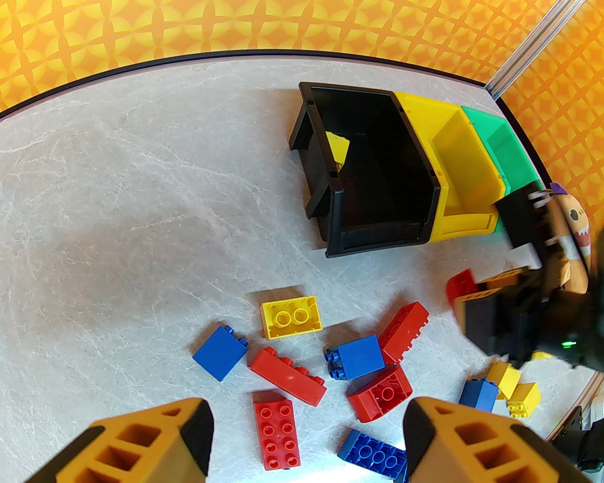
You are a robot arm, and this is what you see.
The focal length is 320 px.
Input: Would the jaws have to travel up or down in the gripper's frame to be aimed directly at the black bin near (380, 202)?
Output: Down
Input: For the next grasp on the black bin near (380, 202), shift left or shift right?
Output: Right
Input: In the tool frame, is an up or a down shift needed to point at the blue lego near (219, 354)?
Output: Down
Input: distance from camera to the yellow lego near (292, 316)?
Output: ~278 mm
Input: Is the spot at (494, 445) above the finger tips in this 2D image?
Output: No
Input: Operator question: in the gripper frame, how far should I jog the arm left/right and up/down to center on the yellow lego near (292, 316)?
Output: 5 mm right, 93 mm down
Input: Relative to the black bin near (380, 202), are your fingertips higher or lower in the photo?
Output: Lower
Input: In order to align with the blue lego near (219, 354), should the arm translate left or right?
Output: Left
